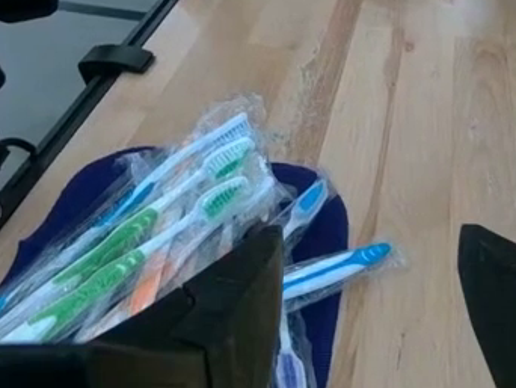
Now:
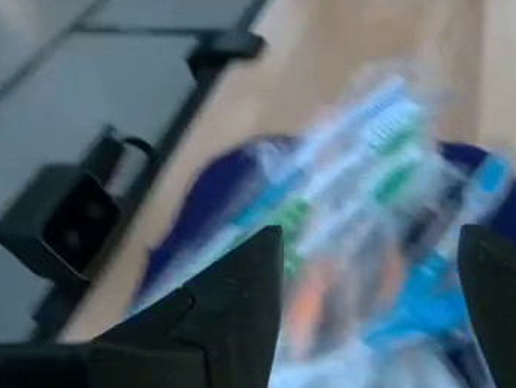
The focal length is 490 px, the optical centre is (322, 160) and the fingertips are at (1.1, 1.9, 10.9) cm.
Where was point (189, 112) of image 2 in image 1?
[76, 119]
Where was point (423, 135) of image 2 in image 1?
[251, 162]
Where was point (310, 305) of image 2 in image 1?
[147, 295]
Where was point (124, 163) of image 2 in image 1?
[6, 163]
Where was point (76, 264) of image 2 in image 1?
out of view
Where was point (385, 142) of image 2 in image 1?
[220, 167]
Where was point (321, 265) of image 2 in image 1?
[162, 264]
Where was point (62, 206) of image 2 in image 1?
out of view
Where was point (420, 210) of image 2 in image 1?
[252, 221]
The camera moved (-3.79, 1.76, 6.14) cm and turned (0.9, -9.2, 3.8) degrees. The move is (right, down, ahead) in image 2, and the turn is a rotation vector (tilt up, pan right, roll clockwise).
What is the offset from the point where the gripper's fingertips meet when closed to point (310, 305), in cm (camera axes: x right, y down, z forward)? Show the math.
Match in image 1: (147, 295)
Lens distortion: small
Corrected for the turn = (147, 295) rotated by (-0.9, 9.2, -3.8) degrees = (240, 306)
Disparity in x = 240 - 310 = -70 px
Pixels from centre = 240 - 322 = -82 px
Depth = (focal length × move right - pixels from centre × move ahead) / disparity = (490 × (-3.79) - (-82) × 6.14) / (-70) = (-1857.1 - (-503.48)) / (-70) = -1353.62 / (-70) = 19.3 cm
Right of the camera = (x - centre x) × depth / focal length = (310 - 322) × 19.3 / 490 = -0.5 cm
Down from the camera = (y - centre y) × depth / focal length = (305 - 160) × 19.3 / 490 = 5.7 cm
From the fingertips = (right, down, depth) - fingertips = (-0.5, 5.7, 19.3) - (1.1, 1.9, 10.9) = (-1.6, 3.8, 8.4) cm
Would closing now pinch that exact spot? no
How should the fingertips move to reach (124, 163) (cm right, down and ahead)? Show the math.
Match in image 1: (6, 163)
Lens distortion: small
Corrected for the turn = (6, 163) rotated by (-0.9, 9.2, -3.8) degrees = (109, 187)
Disparity in y = 187 - 163 = 24 px
Pixels from centre = 187 - 160 = 27 px
Depth = (focal length × move down - pixels from centre × move ahead) / disparity = (490 × 1.76 - 27 × 6.14) / 24 = (862.4 - 165.78) / 24 = 696.62 / 24 = 29.0 cm
Right of the camera = (x - centre x) × depth / focal length = (124 - 322) × 29.0 / 490 = -11.7 cm
Down from the camera = (y - centre y) × depth / focal length = (163 - 160) × 29.0 / 490 = 0.2 cm
From the fingertips = (right, down, depth) - fingertips = (-11.7, 0.2, 29.0) - (1.1, 1.9, 10.9) = (-12.8, -1.7, 18.1) cm
Would closing now pinch that exact spot? no
